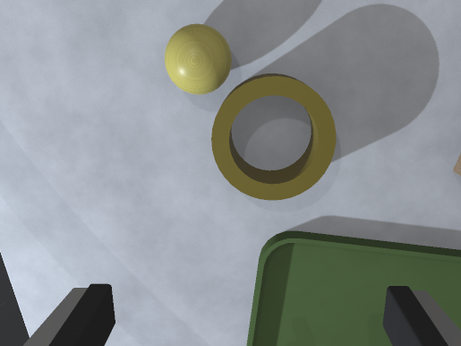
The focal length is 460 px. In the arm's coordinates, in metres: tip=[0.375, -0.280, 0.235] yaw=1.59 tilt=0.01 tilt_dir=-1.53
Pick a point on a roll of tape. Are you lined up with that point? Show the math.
Roll of tape: at (287, 176)
Spot straight below the gripper: (251, 123)
Error right in the image ~ 0.033 m
Error up in the image ~ -0.044 m
Image right, in the arm's axes = (cos(yaw), sin(yaw)) = (cos(1.59), sin(1.59)) = (-0.019, 1.000)
Image up, in the arm's axes = (-sin(yaw), cos(yaw)) = (-1.000, -0.019)
Move = error right * image right + error up * image up = 0.033 * (-0.019, 1.000) + (-0.044) * (-1.000, -0.019) = (0.043, 0.034) m
Goal = tip + move = (0.375, -0.280) + (0.043, 0.034) = (0.418, -0.246) m
Length of the move = sqrt(0.043**2 + 0.034**2) = 0.055 m
Lined up (within 0.02 m)? 0.055 >= 0.02, so no
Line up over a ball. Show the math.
Ball: at (198, 59)
Spot straight below the gripper: (251, 123)
Error right in the image ~ -0.042 m
Error up in the image ~ 0.058 m
Image right, in the arm's axes = (cos(yaw), sin(yaw)) = (cos(1.59), sin(1.59)) = (-0.019, 1.000)
Image up, in the arm's axes = (-sin(yaw), cos(yaw)) = (-1.000, -0.019)
Move = error right * image right + error up * image up = -0.042 * (-0.019, 1.000) + 0.058 * (-1.000, -0.019) = (-0.057, -0.043) m
Goal = tip + move = (0.375, -0.280) + (-0.057, -0.043) = (0.318, -0.323) m
Length of the move = sqrt((-0.057)**2 + (-0.043)**2) = 0.071 m
Lined up before moving (within 0.02 m)? 0.071 >= 0.02, so no
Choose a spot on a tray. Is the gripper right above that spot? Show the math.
Tray: at (341, 336)
Spot straight below the gripper: (251, 123)
Error right in the image ~ 0.102 m
Error up in the image ~ -0.234 m
Image right, in the arm's axes = (cos(yaw), sin(yaw)) = (cos(1.59), sin(1.59)) = (-0.019, 1.000)
Image up, in the arm's axes = (-sin(yaw), cos(yaw)) = (-1.000, -0.019)
Move = error right * image right + error up * image up = 0.102 * (-0.019, 1.000) + (-0.234) * (-1.000, -0.019) = (0.232, 0.106) m
Goal = tip + move = (0.375, -0.280) + (0.232, 0.106) = (0.607, -0.174) m
Length of the move = sqrt(0.232**2 + 0.106**2) = 0.255 m
Lined up (within 0.02 m)? 0.255 >= 0.02, so no
